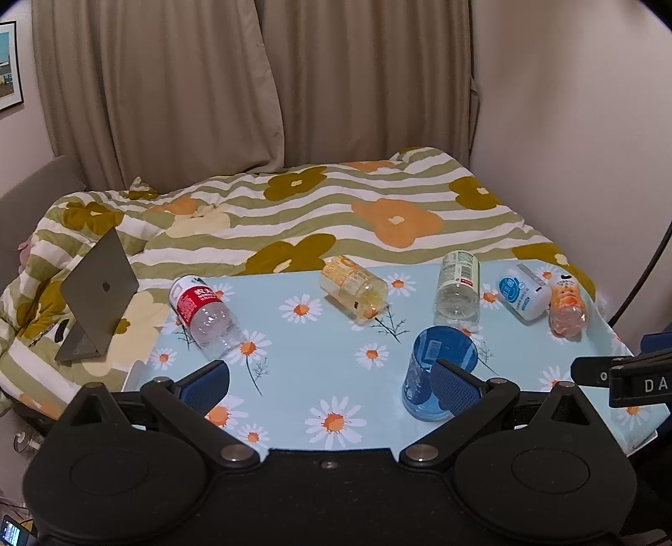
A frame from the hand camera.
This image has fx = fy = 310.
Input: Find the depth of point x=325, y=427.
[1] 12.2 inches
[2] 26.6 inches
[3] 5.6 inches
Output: 1
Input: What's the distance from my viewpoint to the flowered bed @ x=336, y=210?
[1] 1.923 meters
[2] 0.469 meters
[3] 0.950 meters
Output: 3
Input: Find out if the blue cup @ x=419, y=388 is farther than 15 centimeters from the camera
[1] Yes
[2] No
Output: 1
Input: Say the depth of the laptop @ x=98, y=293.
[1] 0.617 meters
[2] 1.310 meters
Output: 1
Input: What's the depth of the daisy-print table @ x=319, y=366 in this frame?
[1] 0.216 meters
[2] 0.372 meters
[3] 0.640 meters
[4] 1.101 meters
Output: 2
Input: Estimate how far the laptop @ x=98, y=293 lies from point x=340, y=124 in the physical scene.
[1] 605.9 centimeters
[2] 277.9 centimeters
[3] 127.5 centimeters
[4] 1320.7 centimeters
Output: 3
